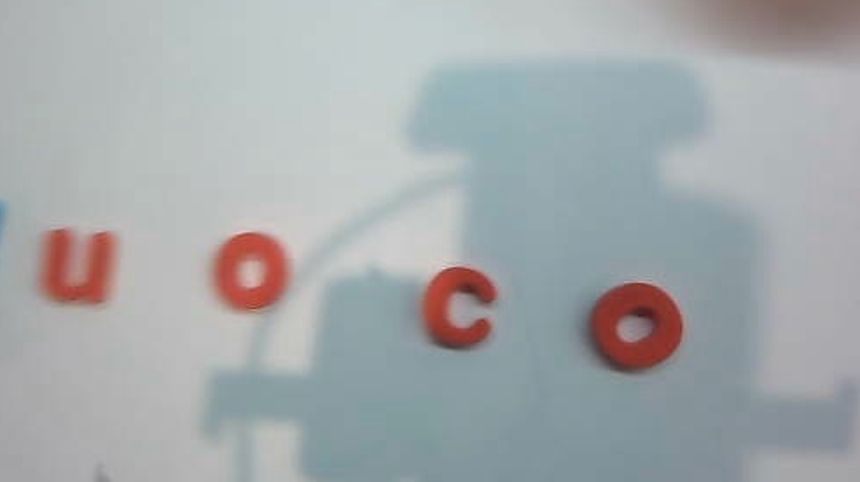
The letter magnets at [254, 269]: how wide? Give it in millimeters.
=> The letter magnets at [254, 269] has a width of 25 mm.
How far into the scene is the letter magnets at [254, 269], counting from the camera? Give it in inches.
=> The letter magnets at [254, 269] appears at a camera distance of 10.2 in.
